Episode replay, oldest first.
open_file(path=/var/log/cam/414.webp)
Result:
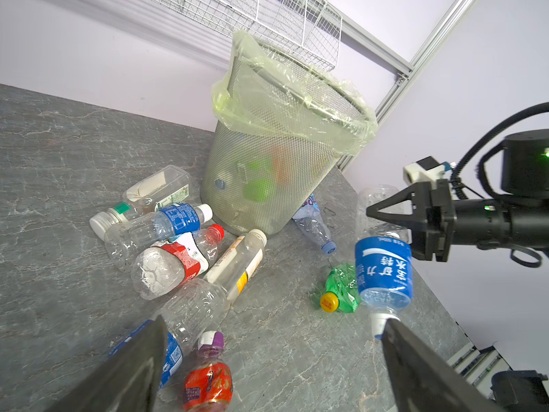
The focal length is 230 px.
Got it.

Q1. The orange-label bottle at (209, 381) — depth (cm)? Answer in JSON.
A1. {"value_cm": 25.5}

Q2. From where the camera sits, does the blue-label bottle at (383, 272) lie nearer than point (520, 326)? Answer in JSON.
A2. {"value": true}

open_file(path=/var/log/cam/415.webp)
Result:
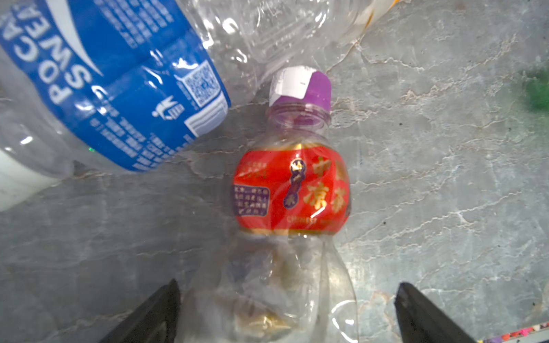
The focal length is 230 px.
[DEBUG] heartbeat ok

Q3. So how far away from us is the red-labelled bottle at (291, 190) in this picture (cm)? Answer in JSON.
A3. {"value_cm": 8.9}

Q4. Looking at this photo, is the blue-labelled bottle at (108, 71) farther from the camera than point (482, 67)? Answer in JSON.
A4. {"value": false}

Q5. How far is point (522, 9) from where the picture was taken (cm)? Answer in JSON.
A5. {"value_cm": 20.0}

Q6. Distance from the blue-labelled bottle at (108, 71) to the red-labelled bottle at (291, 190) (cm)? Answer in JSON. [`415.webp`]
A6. {"value_cm": 6.9}

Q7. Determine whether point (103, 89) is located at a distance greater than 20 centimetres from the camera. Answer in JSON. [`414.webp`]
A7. {"value": true}

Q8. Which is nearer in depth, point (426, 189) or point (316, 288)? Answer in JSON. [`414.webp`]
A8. {"value": "point (426, 189)"}

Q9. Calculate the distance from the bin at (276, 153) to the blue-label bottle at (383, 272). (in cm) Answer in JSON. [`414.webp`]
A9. {"value_cm": 20.5}

